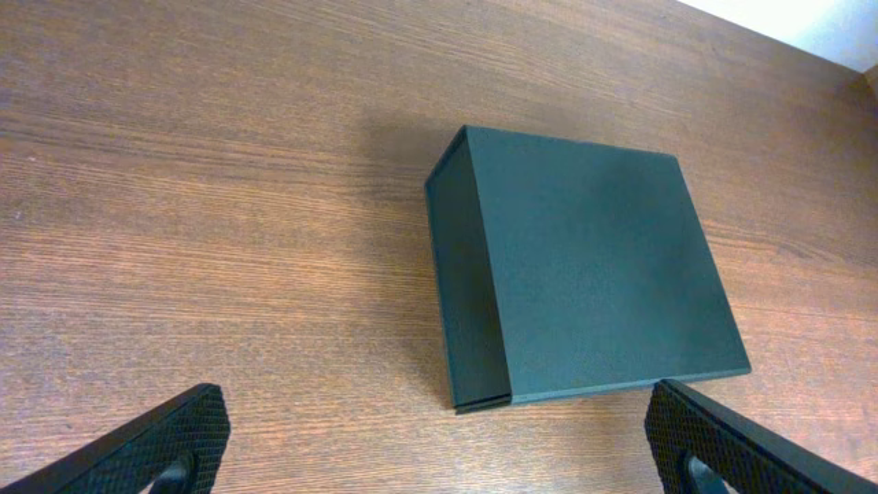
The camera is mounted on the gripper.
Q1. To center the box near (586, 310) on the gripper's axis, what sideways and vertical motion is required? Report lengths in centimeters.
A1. It's 9.2 cm right and 8.7 cm down.

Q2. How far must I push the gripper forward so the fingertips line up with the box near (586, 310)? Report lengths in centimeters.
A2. About 16.4 cm.

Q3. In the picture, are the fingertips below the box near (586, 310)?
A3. Yes.

